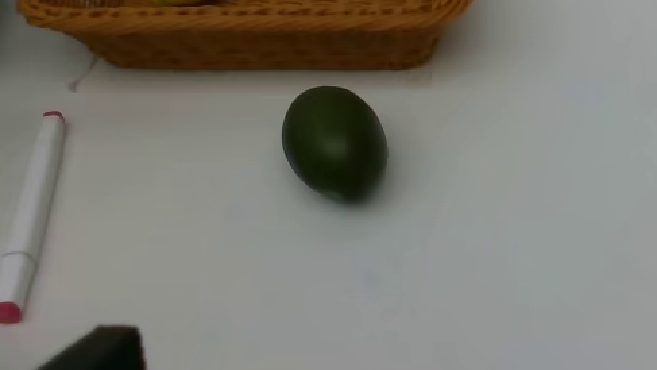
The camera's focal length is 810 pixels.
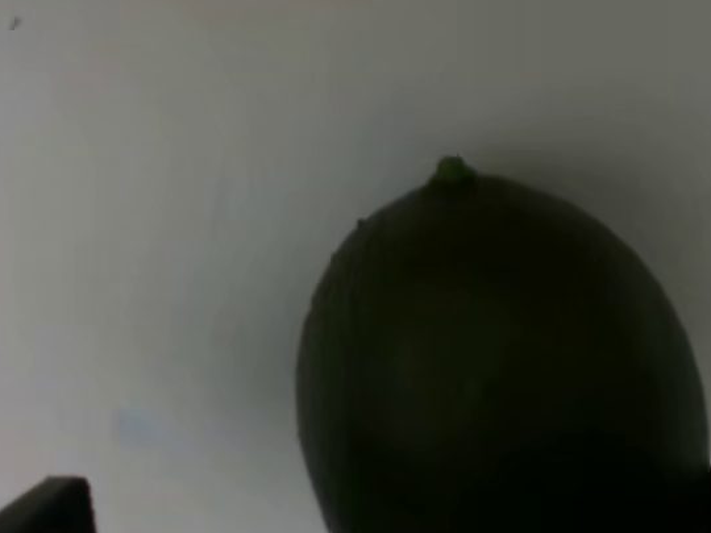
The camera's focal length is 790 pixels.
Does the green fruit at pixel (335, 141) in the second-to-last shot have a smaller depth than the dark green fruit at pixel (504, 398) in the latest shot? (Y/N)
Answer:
N
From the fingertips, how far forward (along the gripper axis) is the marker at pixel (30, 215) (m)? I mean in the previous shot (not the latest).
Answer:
0.339 meters
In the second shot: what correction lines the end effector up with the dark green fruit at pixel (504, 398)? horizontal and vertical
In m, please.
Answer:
0.012 meters to the right; 0.026 meters up
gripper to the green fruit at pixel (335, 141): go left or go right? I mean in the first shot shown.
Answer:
left
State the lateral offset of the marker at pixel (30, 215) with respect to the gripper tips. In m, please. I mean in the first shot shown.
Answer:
0.240 meters to the left
